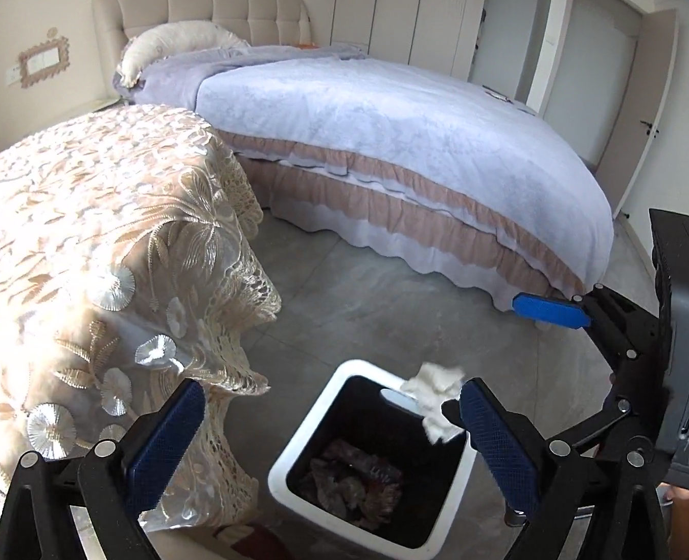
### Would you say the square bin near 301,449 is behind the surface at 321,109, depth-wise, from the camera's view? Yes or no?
no

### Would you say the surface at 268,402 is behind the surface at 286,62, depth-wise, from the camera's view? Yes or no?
no

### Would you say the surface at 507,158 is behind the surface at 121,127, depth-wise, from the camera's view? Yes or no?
yes

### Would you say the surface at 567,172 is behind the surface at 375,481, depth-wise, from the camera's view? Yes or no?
yes

